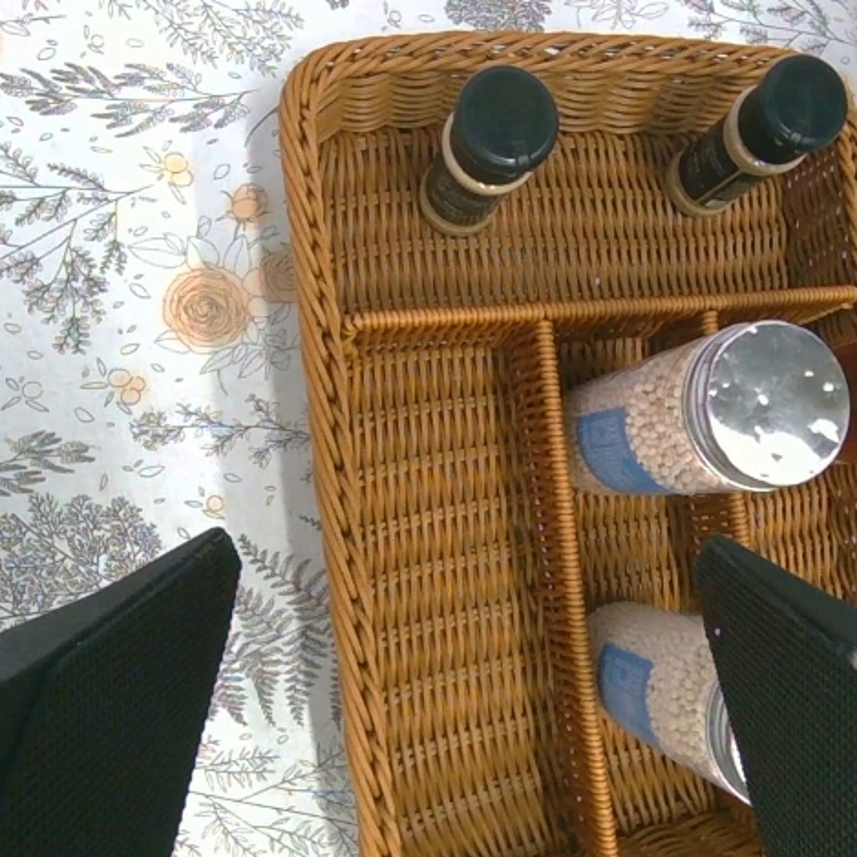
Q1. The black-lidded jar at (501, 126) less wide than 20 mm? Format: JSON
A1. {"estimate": false}

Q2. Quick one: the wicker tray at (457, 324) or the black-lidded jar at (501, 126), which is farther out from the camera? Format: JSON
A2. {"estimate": "wicker tray"}

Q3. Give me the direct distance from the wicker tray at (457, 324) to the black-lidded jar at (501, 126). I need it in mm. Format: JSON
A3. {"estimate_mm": 84}

